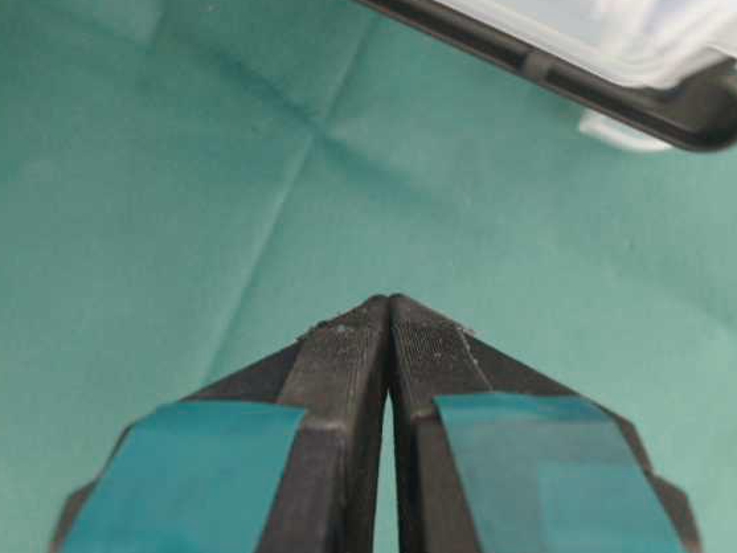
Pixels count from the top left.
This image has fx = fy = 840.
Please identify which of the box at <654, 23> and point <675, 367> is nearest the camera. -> The box at <654, 23>
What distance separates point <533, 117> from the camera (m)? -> 0.288 metres
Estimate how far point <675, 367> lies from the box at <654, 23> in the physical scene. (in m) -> 0.191 metres
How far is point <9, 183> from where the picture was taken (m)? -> 0.291 metres
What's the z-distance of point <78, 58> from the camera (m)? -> 0.289 metres
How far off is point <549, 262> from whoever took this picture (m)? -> 0.291 metres
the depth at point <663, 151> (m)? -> 0.289 metres
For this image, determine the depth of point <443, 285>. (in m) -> 0.292 metres
